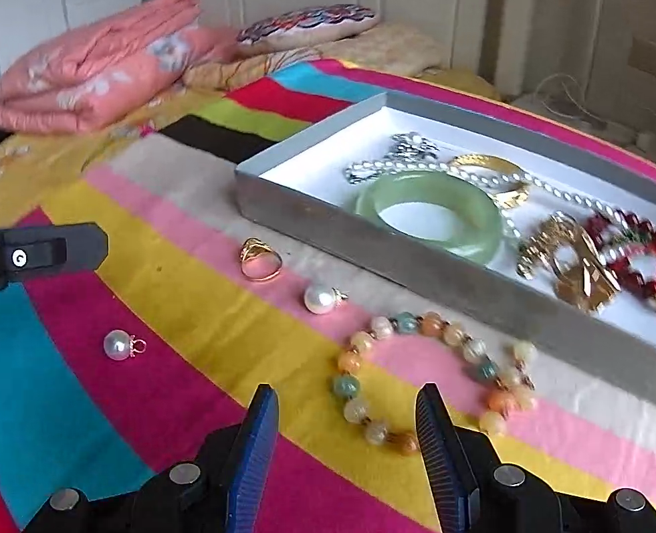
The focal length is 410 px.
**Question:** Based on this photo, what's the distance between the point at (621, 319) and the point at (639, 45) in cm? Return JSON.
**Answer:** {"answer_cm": 94.6}

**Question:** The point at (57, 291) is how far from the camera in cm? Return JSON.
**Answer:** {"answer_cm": 20.1}

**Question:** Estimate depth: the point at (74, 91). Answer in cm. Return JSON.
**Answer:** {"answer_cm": 80.3}

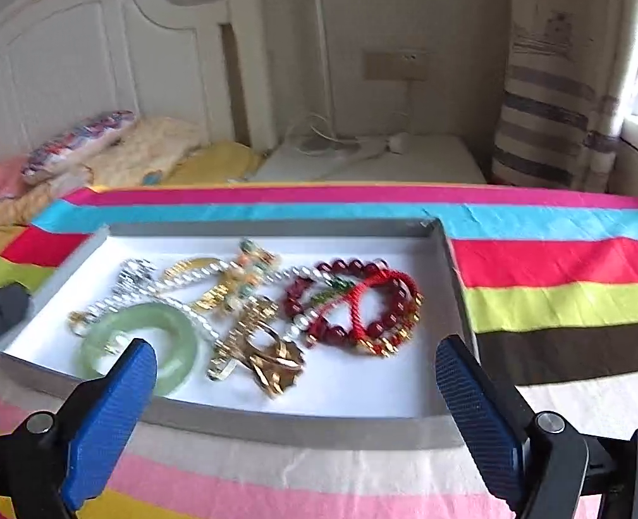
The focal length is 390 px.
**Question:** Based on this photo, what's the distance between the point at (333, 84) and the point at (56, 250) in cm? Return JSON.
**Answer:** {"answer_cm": 85.0}

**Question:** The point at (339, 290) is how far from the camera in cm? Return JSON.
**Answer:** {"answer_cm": 25.2}

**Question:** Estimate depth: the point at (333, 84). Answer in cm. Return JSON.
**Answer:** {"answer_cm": 98.4}

